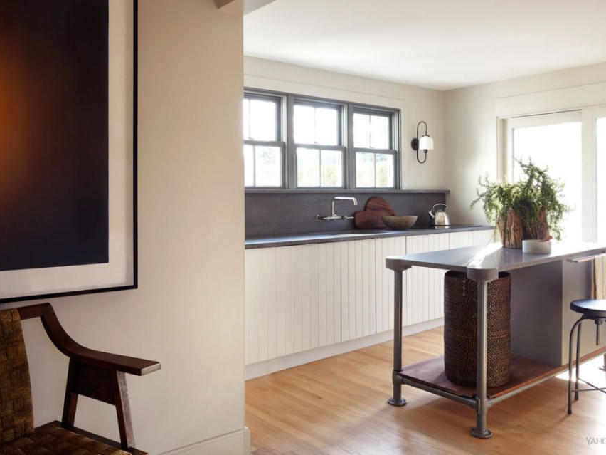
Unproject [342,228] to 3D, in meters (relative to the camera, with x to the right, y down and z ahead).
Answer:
(0.37, 0.01, 5.08)

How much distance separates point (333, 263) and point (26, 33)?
2.67 meters

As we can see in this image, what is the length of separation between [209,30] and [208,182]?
0.69 m

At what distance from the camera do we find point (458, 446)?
8.61ft

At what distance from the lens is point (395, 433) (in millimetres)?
2803

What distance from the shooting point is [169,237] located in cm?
235

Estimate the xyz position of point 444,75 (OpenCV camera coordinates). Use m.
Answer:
(1.39, -1.49, 5.22)

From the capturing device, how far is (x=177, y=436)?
94.5 inches

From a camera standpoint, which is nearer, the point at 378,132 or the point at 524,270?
the point at 524,270

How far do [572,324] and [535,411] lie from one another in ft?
2.50

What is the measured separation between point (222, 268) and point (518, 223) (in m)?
1.98

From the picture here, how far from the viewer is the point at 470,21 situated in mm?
3631

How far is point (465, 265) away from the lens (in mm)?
2702

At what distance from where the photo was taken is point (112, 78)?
2.13 meters

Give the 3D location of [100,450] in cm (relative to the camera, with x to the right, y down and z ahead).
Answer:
(-60, 66, 159)

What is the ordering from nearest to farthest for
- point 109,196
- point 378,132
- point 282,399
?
point 109,196, point 282,399, point 378,132

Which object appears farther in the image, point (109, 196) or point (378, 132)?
point (378, 132)

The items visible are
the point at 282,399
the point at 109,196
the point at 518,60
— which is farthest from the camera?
the point at 518,60

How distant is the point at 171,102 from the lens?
2341 mm

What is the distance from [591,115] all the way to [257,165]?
3.08 m

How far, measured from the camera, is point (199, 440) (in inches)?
97.3

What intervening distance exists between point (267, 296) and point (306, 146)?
169 cm

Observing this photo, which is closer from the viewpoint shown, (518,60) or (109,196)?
(109,196)
